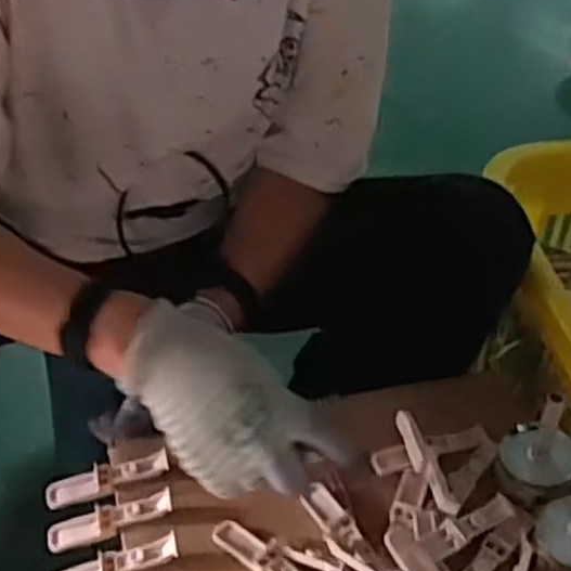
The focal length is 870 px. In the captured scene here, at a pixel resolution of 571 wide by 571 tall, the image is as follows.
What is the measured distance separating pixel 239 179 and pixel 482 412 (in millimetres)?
344

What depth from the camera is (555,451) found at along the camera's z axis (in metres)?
0.660

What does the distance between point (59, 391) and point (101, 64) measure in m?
0.526

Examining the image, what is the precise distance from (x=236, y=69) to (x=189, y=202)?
175mm

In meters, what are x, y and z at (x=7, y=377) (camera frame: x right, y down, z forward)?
(-0.362, 0.122, 1.134)

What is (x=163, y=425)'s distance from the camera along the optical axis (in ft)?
1.916

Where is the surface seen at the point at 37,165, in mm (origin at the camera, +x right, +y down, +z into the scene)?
(-218, -102, 801)

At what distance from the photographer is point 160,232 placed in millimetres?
914

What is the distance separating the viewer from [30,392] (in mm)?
1132

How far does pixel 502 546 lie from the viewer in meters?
0.624

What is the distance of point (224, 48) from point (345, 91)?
0.433 ft

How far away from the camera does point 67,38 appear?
70.7cm

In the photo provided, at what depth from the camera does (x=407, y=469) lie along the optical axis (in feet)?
2.231

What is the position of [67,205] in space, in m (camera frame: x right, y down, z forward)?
(-0.206, -0.072, 0.852)

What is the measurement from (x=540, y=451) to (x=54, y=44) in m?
0.481

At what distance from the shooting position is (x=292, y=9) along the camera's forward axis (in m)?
0.767

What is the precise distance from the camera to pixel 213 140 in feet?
2.708
